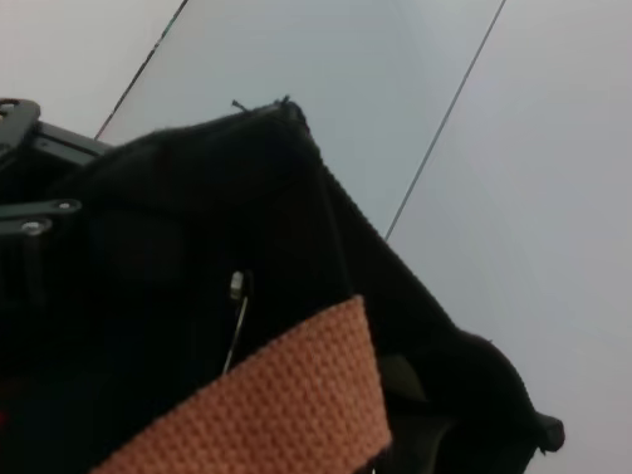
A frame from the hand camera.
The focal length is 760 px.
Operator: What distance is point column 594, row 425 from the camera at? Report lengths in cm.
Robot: ~55.0 centimeters.
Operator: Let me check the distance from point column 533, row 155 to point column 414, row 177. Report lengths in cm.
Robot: ~10.3 centimeters.
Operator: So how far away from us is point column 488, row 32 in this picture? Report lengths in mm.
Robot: ~711 millimeters.
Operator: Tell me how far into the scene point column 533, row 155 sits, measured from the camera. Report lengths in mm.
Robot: ~644 millimeters.
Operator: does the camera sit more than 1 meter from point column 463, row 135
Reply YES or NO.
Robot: NO.
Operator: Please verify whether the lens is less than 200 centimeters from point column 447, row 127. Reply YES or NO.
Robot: YES.
